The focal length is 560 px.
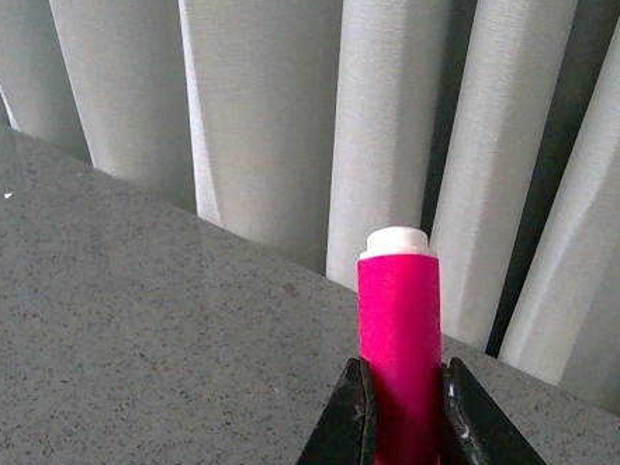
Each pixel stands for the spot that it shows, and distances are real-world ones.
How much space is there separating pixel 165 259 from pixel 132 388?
0.389 feet

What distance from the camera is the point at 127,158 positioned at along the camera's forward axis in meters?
0.493

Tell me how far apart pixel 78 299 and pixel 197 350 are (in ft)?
0.304

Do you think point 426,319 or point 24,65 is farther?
point 24,65

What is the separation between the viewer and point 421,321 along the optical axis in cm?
9.4

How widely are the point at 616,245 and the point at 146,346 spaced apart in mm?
267

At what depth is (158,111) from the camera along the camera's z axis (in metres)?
0.460

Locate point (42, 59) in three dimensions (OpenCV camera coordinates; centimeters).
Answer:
(-23.8, -15.4, 51.7)

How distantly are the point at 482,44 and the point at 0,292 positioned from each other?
33.2cm

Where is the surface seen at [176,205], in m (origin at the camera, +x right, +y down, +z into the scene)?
(-0.118, -0.023, 0.504)

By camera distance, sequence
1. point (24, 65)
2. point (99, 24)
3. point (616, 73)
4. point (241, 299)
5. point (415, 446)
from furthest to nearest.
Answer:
point (24, 65)
point (99, 24)
point (241, 299)
point (616, 73)
point (415, 446)

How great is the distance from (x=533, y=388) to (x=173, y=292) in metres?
0.239

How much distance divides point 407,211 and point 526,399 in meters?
0.132

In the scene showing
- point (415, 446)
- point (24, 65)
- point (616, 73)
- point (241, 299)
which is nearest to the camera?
point (415, 446)

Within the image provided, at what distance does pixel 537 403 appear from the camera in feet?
1.042

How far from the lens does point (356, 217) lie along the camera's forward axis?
351mm

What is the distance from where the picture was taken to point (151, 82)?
0.446m

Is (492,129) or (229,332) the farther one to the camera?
(229,332)

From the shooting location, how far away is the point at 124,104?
463mm

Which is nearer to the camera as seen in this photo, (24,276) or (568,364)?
(568,364)

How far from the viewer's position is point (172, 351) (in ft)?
1.103

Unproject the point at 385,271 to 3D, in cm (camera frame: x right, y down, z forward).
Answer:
(1.3, 0.7, 9.6)

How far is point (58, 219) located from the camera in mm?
448
